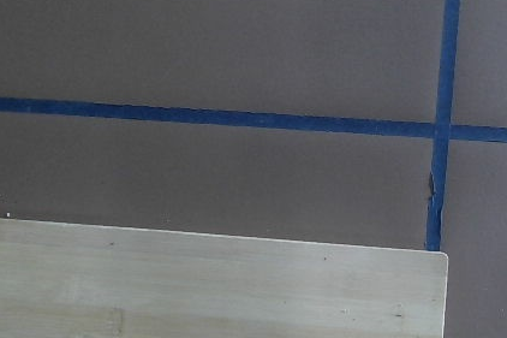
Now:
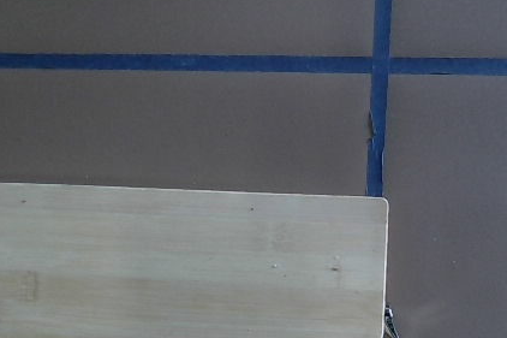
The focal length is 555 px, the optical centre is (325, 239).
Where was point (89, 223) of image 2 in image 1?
[173, 265]
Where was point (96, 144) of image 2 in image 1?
[178, 192]
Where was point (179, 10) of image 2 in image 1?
[259, 71]
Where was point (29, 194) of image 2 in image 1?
[116, 236]
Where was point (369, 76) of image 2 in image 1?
[431, 140]
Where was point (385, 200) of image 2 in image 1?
[445, 255]
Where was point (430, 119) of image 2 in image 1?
[486, 182]
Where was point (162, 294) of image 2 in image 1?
[240, 332]
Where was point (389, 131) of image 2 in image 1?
[449, 191]
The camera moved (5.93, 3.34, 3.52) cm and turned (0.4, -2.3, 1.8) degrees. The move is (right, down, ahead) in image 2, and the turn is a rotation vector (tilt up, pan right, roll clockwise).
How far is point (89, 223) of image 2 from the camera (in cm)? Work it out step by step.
In image 1: (173, 265)
Lens distortion: small
Corrected for the turn = (173, 265) rotated by (-0.4, 2.3, -1.8) degrees = (198, 273)
Disparity in x = 198 - 89 = 109 px
Pixels from centre = 198 - 325 = -127 px
Depth = (focal length × move right - pixels from centre × move ahead) / disparity = (555 × 5.93 - (-127) × 3.52) / 109 = (3291.15 - (-447.04)) / 109 = 3738.19 / 109 = 34.3 cm
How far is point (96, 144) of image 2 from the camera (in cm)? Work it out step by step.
In image 1: (178, 192)
Lens distortion: small
Corrected for the turn = (178, 192) rotated by (-0.4, 2.3, -1.8) degrees = (200, 201)
Disparity in x = 200 - 96 = 104 px
Pixels from centre = 200 - 325 = -125 px
Depth = (focal length × move right - pixels from centre × move ahead) / disparity = (555 × 5.93 - (-125) × 3.52) / 104 = (3291.15 - (-440)) / 104 = 3731.15 / 104 = 35.9 cm
